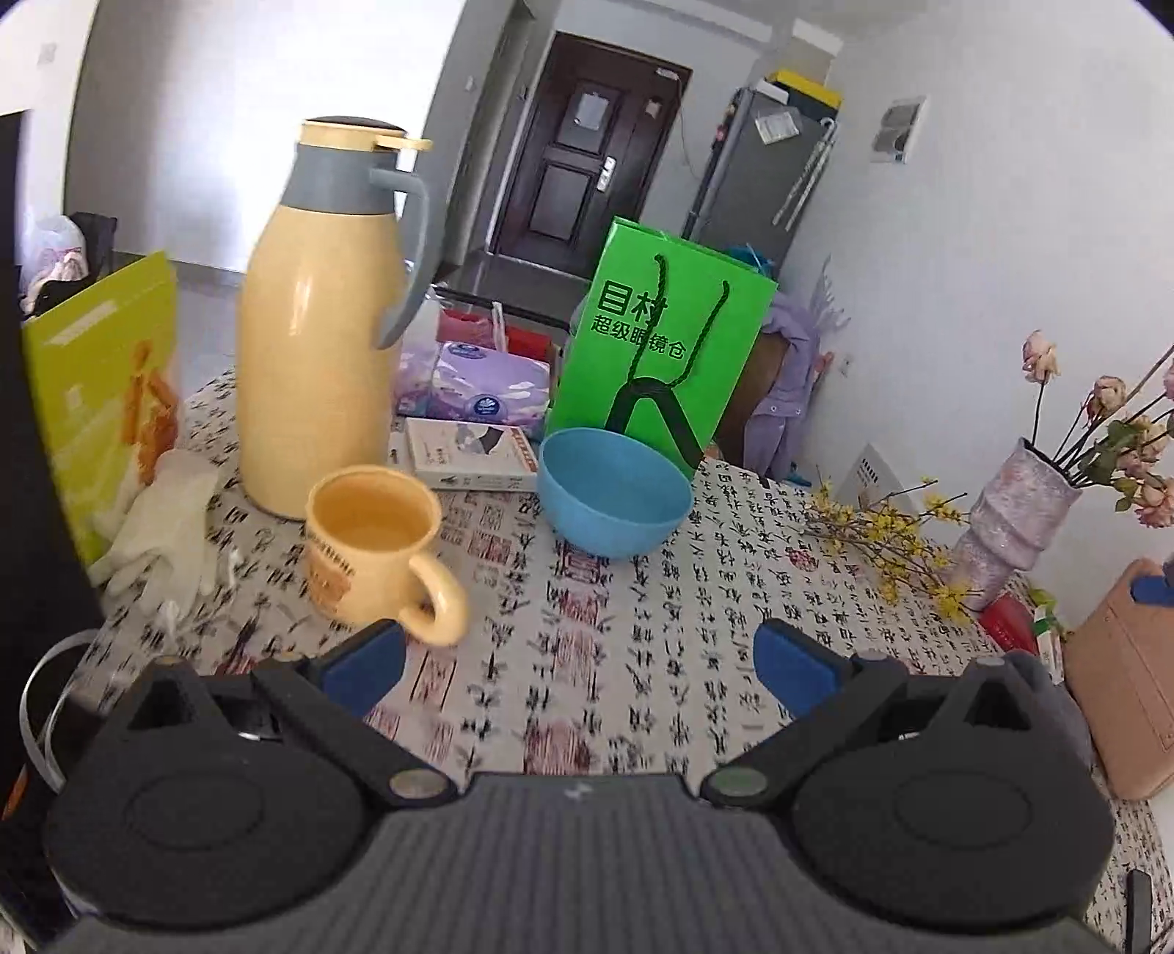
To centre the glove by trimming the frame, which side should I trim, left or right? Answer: right
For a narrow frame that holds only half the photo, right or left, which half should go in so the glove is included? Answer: left
